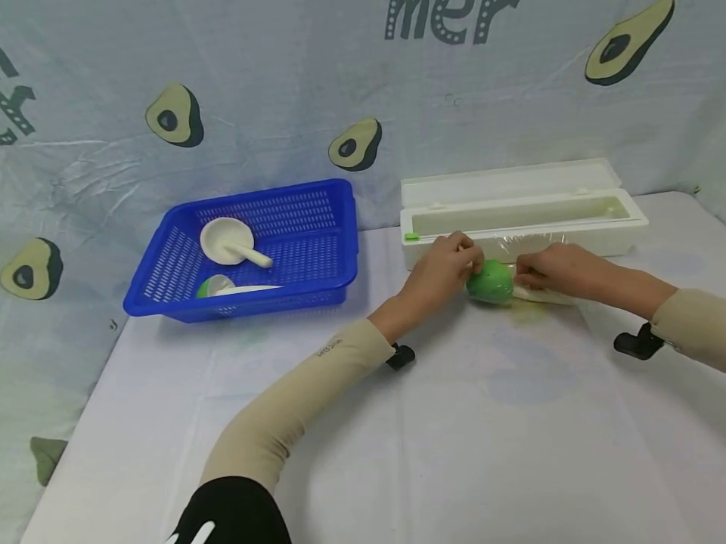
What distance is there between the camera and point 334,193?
0.65 m

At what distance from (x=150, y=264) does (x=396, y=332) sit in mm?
414

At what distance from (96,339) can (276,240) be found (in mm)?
340

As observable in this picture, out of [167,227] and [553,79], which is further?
[167,227]

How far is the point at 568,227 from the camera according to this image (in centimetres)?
51.1

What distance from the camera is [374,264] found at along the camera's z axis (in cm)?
63.7

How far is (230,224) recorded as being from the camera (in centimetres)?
65.5

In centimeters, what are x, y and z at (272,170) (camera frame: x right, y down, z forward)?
(-15.4, -19.4, 61.9)

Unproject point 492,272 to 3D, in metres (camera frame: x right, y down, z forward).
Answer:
(0.181, 0.001, 0.506)

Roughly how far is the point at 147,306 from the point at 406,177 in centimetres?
47.2

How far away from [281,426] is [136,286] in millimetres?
352

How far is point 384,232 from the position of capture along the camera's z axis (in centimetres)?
68.5

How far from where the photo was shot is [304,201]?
657 millimetres

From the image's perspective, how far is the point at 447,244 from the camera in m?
0.48

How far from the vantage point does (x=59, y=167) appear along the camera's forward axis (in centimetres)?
51.9

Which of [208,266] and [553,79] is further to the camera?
[208,266]

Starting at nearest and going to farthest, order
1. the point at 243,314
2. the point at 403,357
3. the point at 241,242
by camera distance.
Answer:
the point at 403,357 < the point at 243,314 < the point at 241,242

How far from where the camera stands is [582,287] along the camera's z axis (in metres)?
0.43

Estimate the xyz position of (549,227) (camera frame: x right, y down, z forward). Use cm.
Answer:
(26.3, -7.0, 51.3)

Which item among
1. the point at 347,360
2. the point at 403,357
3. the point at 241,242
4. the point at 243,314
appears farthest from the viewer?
the point at 241,242

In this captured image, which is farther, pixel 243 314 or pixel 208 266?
pixel 208 266

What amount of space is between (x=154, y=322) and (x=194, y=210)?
22.9 centimetres

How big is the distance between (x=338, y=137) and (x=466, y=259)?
0.976ft
